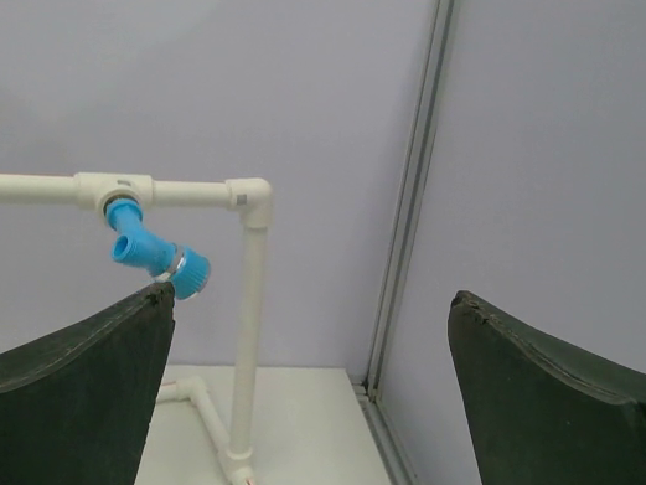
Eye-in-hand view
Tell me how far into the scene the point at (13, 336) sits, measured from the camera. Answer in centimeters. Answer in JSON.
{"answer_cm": 78}
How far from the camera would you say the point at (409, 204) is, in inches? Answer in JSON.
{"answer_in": 32}
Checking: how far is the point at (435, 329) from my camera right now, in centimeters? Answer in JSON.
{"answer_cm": 72}
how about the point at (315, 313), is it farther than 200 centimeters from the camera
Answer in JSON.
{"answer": false}
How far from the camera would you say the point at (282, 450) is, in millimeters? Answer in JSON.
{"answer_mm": 688}
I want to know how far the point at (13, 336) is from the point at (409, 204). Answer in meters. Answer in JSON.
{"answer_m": 0.69}
